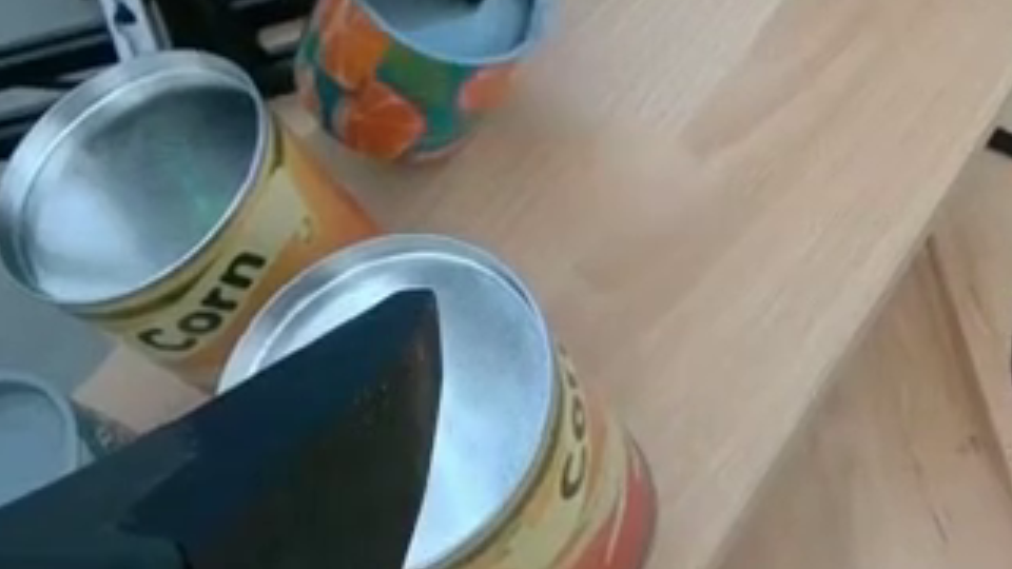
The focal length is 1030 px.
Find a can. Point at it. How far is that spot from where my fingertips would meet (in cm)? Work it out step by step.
Where the fingertips would meet: at (746, 327), depth ≈ 10.9 cm
Can: at (172, 207), depth ≈ 23.3 cm
Forward = object depth - fingertip depth = 23.3 - 10.9 = 12.4 cm
Right of the fingertips ≈ -11.8 cm
Down from the fingertips ≈ -0.6 cm
Straight-line distance = sqrt(forward^2 + right^2 + down^2) = sqrt(12.4^2 + (-11.8)^2 + (-0.6)^2) = 17.1 cm
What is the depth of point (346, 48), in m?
0.29
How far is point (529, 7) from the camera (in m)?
0.32
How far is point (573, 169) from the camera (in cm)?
32.7
